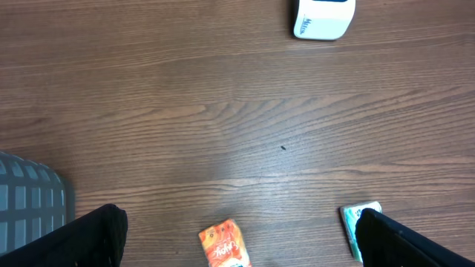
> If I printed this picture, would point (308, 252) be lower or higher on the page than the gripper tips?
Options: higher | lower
lower
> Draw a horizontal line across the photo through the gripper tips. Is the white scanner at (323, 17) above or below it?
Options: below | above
above
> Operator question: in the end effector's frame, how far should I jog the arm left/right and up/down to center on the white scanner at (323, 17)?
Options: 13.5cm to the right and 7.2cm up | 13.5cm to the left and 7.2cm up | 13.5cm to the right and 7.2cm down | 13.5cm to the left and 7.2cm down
13.5cm to the right and 7.2cm up
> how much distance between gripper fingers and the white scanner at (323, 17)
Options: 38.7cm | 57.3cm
38.7cm
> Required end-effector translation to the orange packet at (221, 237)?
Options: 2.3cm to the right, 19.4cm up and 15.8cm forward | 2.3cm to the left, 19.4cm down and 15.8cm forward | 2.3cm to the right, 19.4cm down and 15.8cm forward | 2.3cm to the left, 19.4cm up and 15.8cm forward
2.3cm to the left, 19.4cm down and 15.8cm forward
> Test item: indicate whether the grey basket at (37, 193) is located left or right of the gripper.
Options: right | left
left
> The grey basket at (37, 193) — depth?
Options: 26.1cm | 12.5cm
26.1cm
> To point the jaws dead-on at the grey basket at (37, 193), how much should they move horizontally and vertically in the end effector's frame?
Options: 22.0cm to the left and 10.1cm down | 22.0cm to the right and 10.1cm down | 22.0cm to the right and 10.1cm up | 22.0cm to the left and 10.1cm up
22.0cm to the left and 10.1cm down
